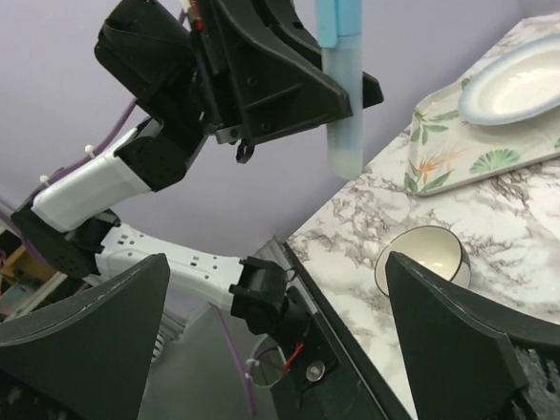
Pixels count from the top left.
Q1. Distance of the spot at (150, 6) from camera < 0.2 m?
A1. no

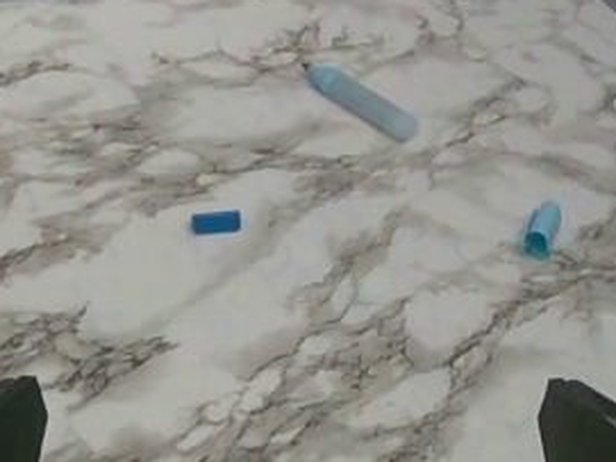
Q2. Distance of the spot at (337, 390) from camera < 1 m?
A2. yes

